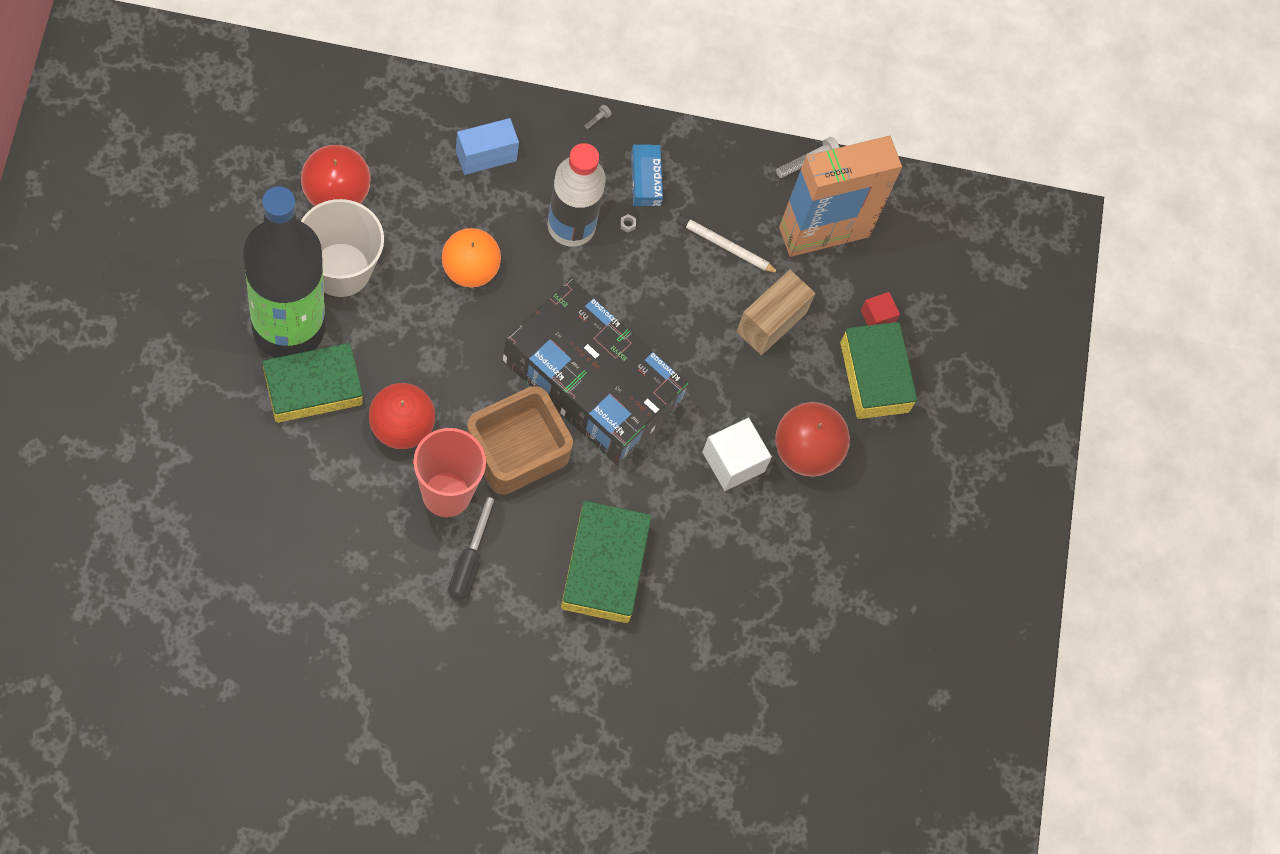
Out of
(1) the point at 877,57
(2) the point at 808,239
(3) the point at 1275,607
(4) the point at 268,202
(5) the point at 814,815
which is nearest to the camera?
(4) the point at 268,202

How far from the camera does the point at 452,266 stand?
247.6 cm

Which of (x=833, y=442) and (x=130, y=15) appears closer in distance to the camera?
(x=833, y=442)

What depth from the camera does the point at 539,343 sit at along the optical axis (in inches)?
95.94

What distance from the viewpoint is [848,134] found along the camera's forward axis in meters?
3.353

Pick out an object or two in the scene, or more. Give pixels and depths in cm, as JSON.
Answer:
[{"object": "sponge", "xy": [878, 370], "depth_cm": 249.4}, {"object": "block", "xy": [487, 146], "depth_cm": 252.8}]

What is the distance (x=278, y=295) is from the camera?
2310 millimetres

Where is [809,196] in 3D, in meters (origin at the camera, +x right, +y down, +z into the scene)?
(0.176, -0.239, 2.448)

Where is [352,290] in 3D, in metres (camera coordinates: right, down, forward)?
(-0.302, -0.143, 2.481)

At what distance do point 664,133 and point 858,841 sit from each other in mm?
803

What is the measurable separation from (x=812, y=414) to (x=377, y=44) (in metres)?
1.167

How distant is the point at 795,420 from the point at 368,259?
1.590 ft

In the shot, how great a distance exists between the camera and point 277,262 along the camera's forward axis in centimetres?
227.0

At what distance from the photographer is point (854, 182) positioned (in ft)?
7.975

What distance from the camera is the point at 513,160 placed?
2.572m

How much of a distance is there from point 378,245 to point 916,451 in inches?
23.90

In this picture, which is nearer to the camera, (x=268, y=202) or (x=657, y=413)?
(x=268, y=202)

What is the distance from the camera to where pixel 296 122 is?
2564 mm
